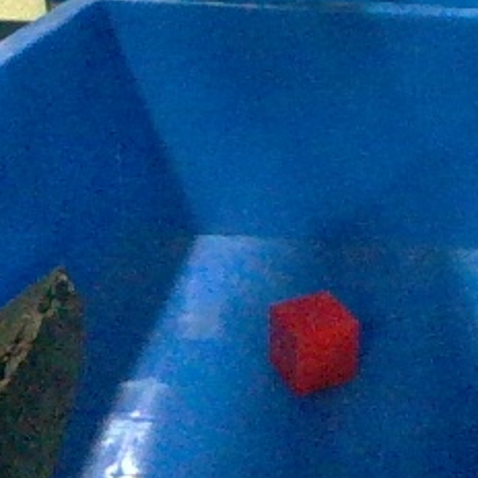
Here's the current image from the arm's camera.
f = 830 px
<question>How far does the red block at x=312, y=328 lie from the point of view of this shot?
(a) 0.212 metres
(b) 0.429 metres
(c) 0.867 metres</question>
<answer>b</answer>
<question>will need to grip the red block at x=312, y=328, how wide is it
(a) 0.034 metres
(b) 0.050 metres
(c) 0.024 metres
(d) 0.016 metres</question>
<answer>b</answer>
